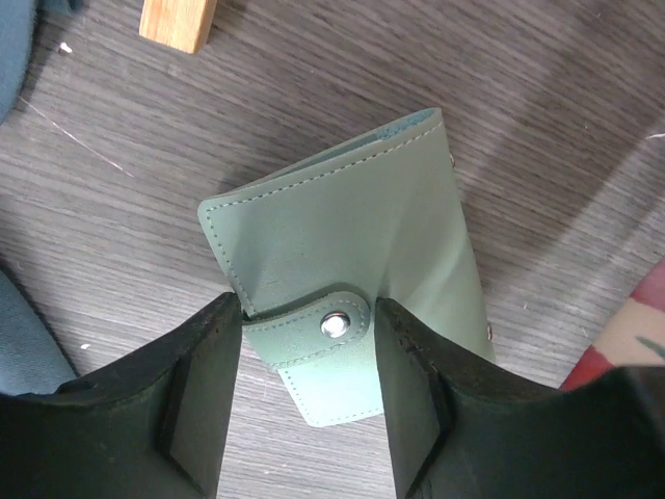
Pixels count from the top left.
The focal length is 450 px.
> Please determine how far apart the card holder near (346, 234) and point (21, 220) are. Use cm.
10.1 centimeters
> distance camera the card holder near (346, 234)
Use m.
0.135 meters
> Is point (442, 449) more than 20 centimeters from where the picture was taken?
nope
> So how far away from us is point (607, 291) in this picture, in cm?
18.3 centimeters
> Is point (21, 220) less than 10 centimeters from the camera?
nope
